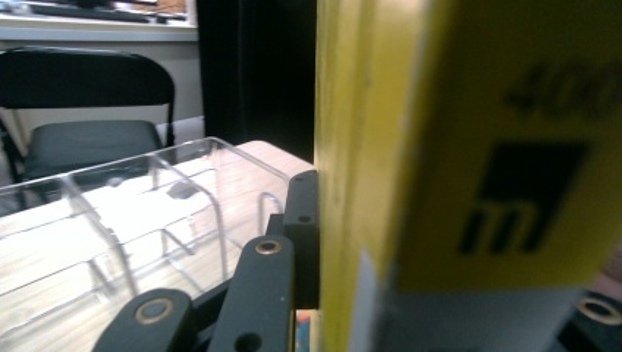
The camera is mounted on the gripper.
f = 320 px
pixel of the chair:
(82, 81)
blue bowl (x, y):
Not in view
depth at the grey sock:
Not in this picture
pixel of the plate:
No plate in view
